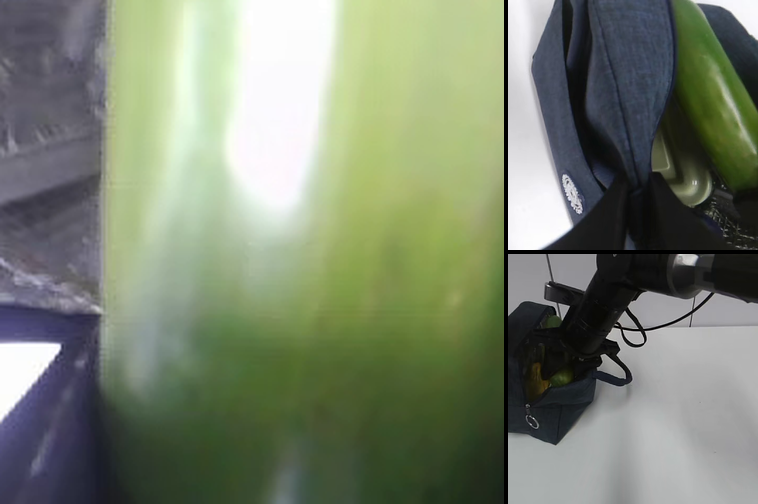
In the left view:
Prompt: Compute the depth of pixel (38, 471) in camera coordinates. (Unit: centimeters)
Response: Approximately 8.7 centimeters

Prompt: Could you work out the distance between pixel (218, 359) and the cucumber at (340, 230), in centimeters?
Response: Approximately 1.6 centimeters

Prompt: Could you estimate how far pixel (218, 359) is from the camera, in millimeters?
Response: Approximately 88 millimeters

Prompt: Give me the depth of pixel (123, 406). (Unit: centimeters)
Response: Approximately 9.8 centimeters

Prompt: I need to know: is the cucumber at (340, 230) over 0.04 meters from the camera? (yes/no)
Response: Yes

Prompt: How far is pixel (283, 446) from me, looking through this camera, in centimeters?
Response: Approximately 9.0 centimeters

